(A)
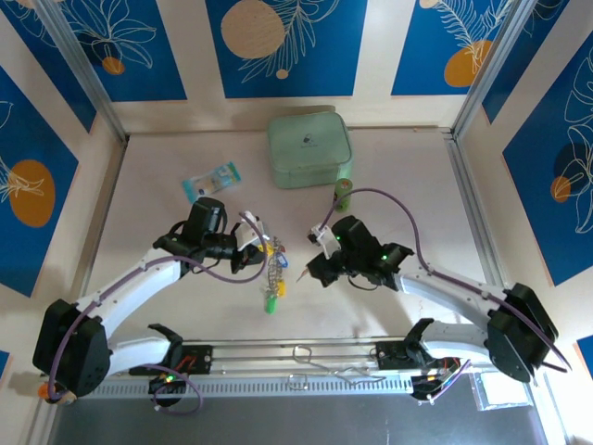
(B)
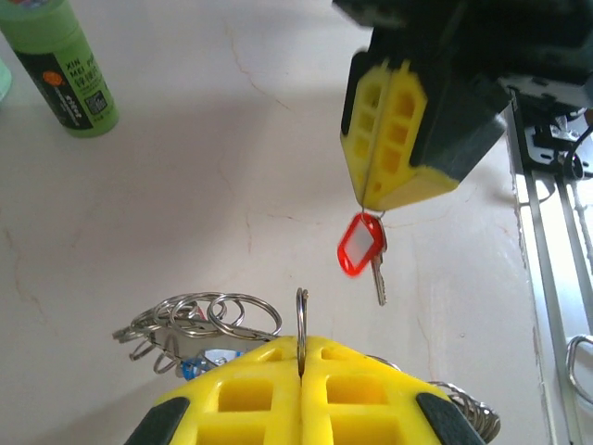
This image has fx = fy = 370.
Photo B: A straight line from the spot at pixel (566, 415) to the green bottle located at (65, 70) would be 425 mm long.
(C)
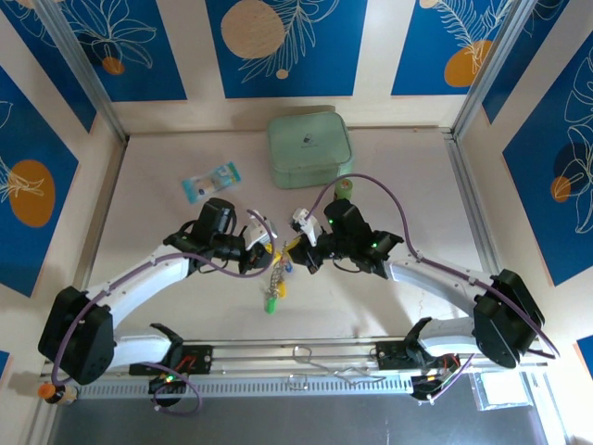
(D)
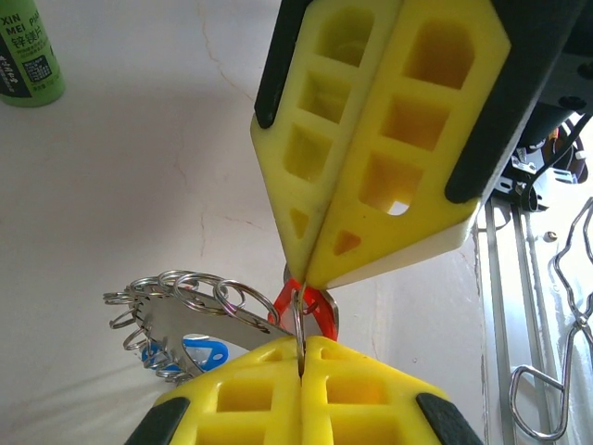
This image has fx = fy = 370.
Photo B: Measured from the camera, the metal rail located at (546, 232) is 310 mm away.
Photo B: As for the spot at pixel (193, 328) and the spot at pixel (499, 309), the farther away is the spot at pixel (499, 309).
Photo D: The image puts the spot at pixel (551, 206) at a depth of 367 mm.
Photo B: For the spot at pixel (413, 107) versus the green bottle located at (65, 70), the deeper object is the green bottle located at (65, 70).
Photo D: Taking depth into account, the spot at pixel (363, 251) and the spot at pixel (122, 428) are 194 mm apart.
